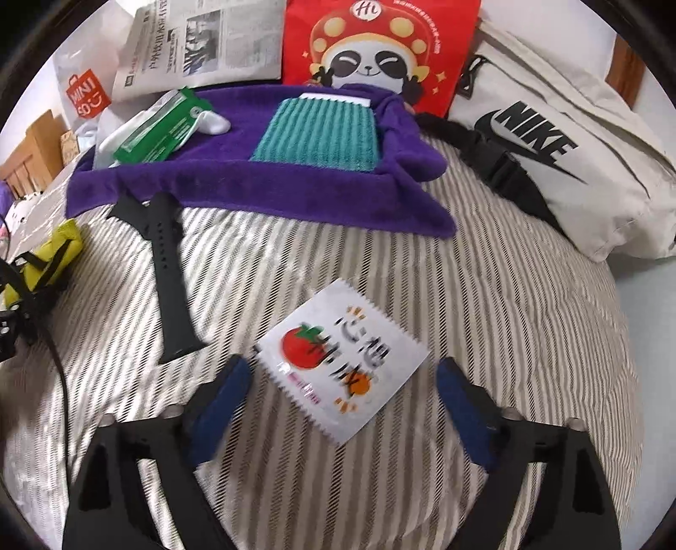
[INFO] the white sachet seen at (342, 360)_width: 7 centimeters
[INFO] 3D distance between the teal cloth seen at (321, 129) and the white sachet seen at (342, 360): 16 centimeters
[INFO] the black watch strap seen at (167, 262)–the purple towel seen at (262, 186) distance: 8 centimeters
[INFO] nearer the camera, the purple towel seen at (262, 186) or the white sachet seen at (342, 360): the white sachet
